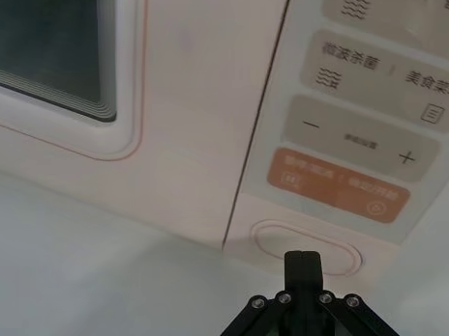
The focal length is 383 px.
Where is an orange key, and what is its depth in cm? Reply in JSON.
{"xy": [341, 186], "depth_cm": 16.1}
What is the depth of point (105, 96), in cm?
16.9
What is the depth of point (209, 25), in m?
0.135
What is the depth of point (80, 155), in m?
0.192
